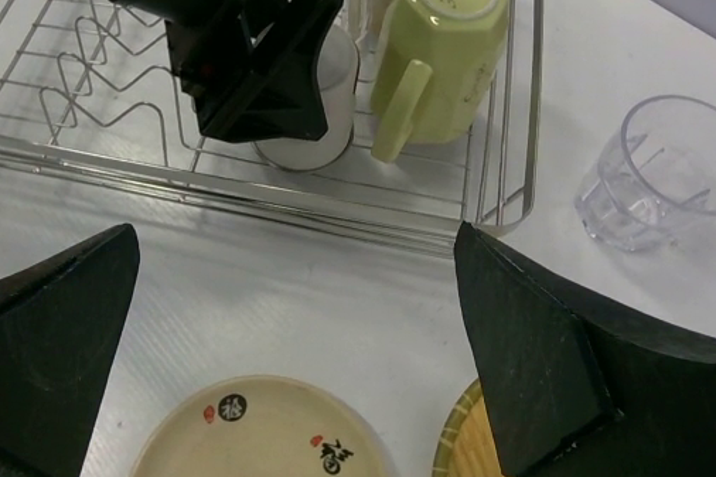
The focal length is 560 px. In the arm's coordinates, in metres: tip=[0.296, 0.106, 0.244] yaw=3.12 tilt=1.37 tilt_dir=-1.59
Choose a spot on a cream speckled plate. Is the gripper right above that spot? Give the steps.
Cream speckled plate: at (256, 442)
Where the gripper would land: (304, 374)
Offset right in the picture ~ -0.028 m
Offset up in the picture ~ -0.040 m
Picture right, in the arm's axes = (cos(yaw), sin(yaw)) = (cos(3.12), sin(3.12)) = (-1.000, 0.022)
Picture up, in the arm's axes = (-sin(yaw), cos(yaw)) = (-0.022, -1.000)
Move = offset right * picture right + offset up * picture up = -0.028 * (-1.000, 0.022) + (-0.040) * (-0.022, -1.000) = (0.029, 0.039) m
Target = tip + move = (0.296, 0.106) + (0.029, 0.039) = (0.325, 0.145) m
Length of the move = sqrt(0.029**2 + 0.039**2) = 0.049 m
Lined up (within 0.02 m)? 0.049 >= 0.02, so no
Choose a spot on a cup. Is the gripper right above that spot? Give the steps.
Cup: at (675, 169)
Where the gripper would land: (304, 374)
Offset right in the picture ~ 0.266 m
Offset up in the picture ~ 0.139 m
Picture right, in the arm's axes = (cos(yaw), sin(yaw)) = (cos(3.12), sin(3.12)) = (-1.000, 0.022)
Picture up, in the arm's axes = (-sin(yaw), cos(yaw)) = (-0.022, -1.000)
Move = offset right * picture right + offset up * picture up = 0.266 * (-1.000, 0.022) + 0.139 * (-0.022, -1.000) = (-0.269, -0.133) m
Target = tip + move = (0.296, 0.106) + (-0.269, -0.133) = (0.027, -0.027) m
Length of the move = sqrt((-0.269)**2 + (-0.133)**2) = 0.300 m
Lined up (within 0.02 m)? 0.300 >= 0.02, so no
